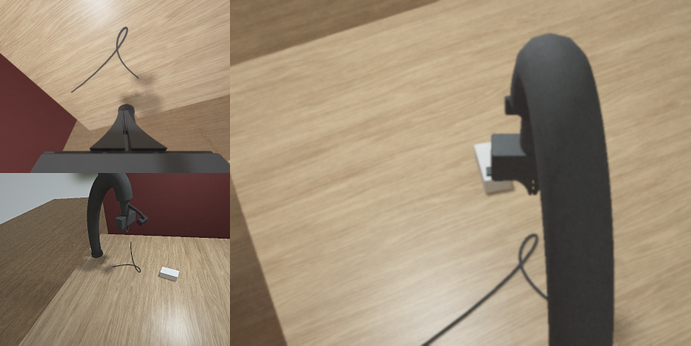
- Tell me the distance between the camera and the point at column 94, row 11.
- 23.3cm.
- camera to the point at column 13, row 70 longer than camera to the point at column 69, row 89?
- Yes.
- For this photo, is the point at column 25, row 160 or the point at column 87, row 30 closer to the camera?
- The point at column 87, row 30.
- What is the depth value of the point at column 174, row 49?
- 28.2cm.
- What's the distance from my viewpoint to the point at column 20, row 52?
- 30.0cm.
